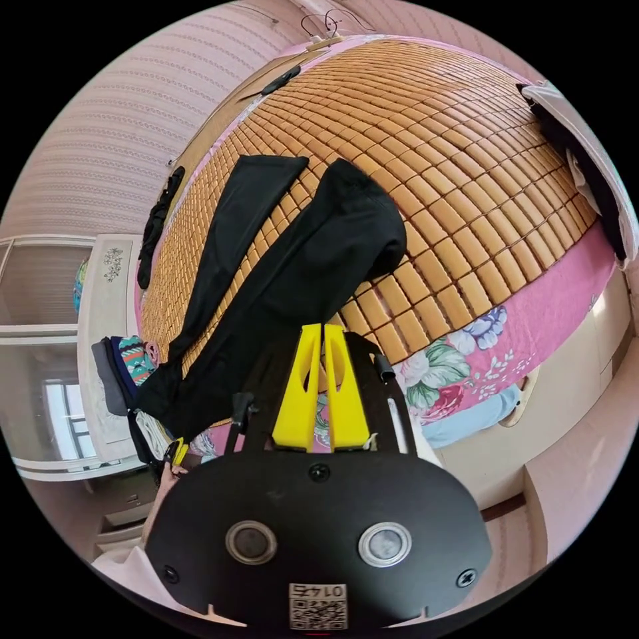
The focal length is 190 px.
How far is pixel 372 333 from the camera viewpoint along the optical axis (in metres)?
0.171

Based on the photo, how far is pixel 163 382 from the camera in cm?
45.1

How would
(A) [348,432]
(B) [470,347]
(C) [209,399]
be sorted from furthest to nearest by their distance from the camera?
1. (C) [209,399]
2. (B) [470,347]
3. (A) [348,432]

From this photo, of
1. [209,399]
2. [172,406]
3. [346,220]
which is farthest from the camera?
[172,406]

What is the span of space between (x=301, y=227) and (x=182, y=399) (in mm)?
494

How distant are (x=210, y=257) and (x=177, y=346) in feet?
0.738

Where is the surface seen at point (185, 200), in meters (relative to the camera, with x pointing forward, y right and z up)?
(0.468, -0.477, 0.441)

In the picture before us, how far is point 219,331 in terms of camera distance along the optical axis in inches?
10.88

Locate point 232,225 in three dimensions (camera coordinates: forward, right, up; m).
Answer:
(0.275, -0.151, 0.170)

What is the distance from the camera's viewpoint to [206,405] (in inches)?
12.91

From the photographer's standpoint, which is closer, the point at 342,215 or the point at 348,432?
the point at 348,432

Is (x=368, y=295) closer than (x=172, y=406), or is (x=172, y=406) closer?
(x=368, y=295)

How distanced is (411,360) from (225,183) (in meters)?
0.486

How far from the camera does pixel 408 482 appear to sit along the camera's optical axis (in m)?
0.038

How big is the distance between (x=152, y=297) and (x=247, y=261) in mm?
741

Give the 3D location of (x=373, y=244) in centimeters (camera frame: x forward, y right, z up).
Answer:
(15.2, 4.6, 7.0)

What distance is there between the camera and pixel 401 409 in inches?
2.61

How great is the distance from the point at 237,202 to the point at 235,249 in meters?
0.100

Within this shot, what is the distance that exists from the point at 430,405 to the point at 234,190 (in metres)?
0.448

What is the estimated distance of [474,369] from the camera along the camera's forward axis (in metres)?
0.127

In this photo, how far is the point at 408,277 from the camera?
0.151m

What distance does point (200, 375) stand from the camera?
0.328 metres

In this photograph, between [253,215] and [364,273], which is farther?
[253,215]
